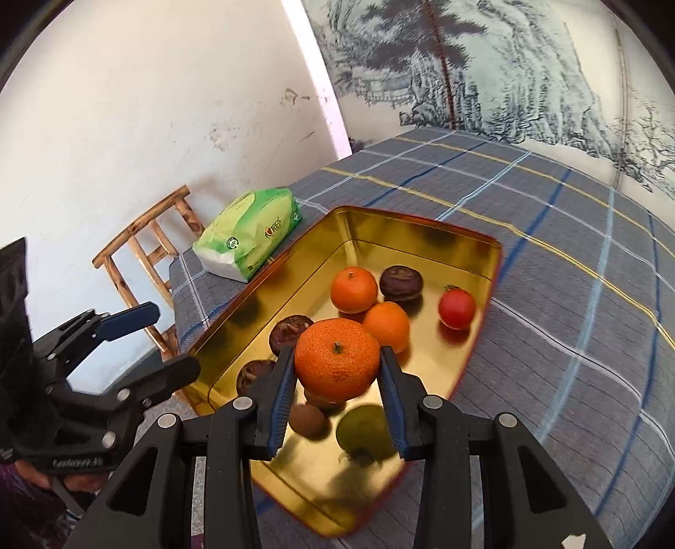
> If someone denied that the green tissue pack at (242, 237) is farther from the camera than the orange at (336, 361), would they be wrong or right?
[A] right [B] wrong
[B]
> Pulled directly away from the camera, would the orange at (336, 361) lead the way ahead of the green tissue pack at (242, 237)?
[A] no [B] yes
[A]
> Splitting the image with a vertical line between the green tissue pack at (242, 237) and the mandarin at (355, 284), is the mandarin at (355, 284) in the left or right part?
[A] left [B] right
[B]
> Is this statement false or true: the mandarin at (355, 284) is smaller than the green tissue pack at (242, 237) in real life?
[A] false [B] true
[B]
